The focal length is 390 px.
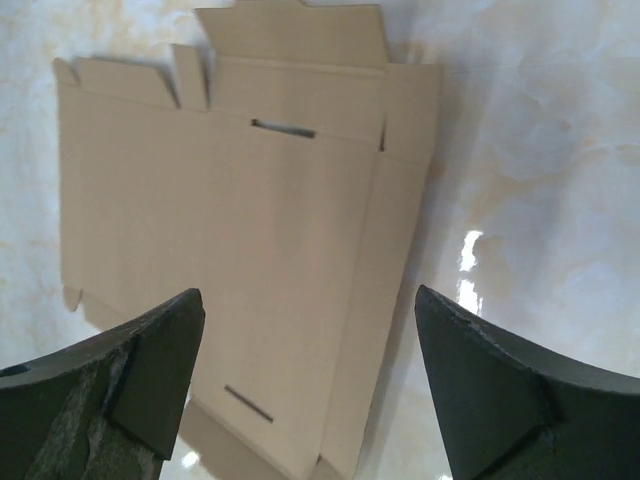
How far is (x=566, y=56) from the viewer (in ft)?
0.501

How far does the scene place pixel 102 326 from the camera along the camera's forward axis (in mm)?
389

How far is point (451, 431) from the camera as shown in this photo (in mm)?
113

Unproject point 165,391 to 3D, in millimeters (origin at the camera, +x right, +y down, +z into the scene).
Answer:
(-44, 42, 110)

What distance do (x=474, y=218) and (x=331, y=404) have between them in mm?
147

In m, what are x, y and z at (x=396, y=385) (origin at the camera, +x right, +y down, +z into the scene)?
(0.043, 0.081, 0.221)

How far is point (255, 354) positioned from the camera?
0.278 meters

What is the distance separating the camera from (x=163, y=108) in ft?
0.927

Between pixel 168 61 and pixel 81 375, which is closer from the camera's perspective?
pixel 81 375

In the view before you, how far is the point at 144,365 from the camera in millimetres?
97

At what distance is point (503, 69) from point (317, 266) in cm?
13.8

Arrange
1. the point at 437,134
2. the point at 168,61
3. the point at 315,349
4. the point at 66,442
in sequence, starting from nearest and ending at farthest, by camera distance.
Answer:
1. the point at 66,442
2. the point at 437,134
3. the point at 315,349
4. the point at 168,61

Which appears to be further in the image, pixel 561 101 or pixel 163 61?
pixel 163 61

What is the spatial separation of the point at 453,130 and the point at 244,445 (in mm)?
272

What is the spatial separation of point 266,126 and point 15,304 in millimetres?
473

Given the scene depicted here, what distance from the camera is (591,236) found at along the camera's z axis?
0.523ft

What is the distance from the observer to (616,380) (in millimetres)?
69

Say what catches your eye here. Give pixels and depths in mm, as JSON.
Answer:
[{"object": "paper box", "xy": [251, 250], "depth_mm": 262}]
